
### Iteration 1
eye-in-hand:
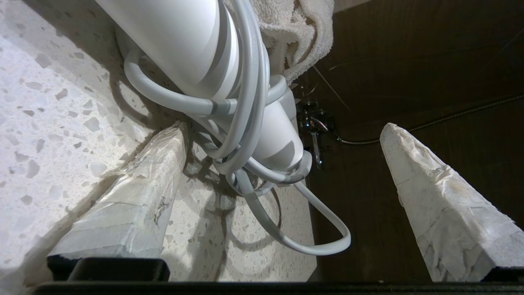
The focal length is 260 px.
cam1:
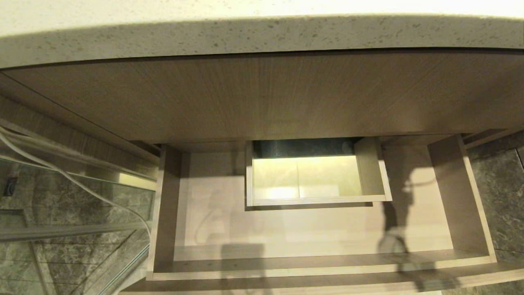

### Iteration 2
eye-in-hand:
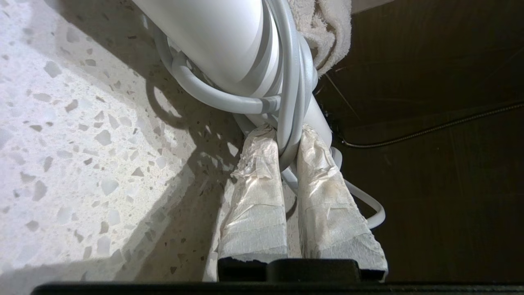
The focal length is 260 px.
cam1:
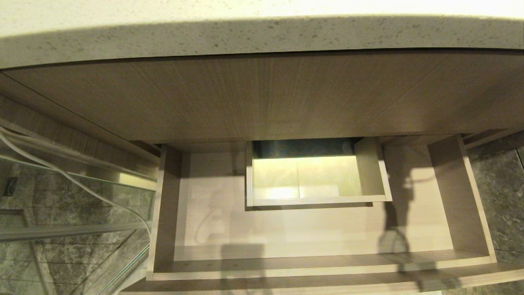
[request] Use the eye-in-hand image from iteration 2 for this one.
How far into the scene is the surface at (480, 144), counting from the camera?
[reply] 33.3 inches
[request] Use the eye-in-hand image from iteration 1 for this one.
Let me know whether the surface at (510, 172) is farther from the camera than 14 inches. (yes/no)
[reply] yes
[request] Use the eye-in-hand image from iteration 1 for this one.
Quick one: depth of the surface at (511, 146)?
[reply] 29.3 inches
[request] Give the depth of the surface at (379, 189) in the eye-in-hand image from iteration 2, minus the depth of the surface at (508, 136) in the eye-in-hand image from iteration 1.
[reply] 7.5 inches
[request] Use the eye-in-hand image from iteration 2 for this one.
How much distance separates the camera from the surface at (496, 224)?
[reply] 30.8 inches
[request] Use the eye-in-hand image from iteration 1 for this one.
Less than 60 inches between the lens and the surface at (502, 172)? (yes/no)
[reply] yes
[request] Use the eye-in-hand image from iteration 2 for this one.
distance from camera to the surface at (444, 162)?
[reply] 33.9 inches
